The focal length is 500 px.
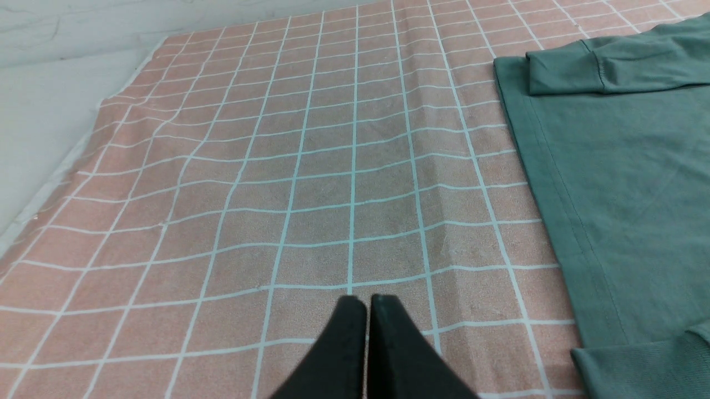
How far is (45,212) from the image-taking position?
0.416 meters

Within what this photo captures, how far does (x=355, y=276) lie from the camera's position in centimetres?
30.6

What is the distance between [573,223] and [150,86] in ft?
1.656

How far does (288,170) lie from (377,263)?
13.6 centimetres

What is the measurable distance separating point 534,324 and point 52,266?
32.7 centimetres

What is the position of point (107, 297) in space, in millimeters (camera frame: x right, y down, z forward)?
(-163, 60, 329)

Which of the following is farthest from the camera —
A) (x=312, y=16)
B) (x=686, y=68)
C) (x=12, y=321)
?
(x=312, y=16)

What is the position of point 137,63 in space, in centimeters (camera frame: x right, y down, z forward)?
(-30.5, -19.7, 69.5)

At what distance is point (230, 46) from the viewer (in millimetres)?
664

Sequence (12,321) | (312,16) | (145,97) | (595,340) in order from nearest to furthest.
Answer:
(595,340) < (12,321) < (145,97) < (312,16)

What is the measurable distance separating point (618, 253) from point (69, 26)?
0.799 m

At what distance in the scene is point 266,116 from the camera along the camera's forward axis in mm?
492

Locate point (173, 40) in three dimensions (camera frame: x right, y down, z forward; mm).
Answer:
(-264, -238, 723)

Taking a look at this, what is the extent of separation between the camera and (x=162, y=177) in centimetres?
43.1

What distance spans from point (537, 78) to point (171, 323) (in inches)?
13.69

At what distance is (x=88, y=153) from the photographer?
488mm

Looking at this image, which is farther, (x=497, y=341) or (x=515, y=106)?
(x=515, y=106)

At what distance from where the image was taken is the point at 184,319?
0.302m

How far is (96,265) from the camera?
0.355 metres

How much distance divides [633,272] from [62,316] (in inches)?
13.51

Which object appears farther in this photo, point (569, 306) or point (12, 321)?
point (12, 321)

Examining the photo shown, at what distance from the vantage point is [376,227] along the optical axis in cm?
33.7

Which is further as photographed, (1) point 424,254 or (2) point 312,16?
(2) point 312,16
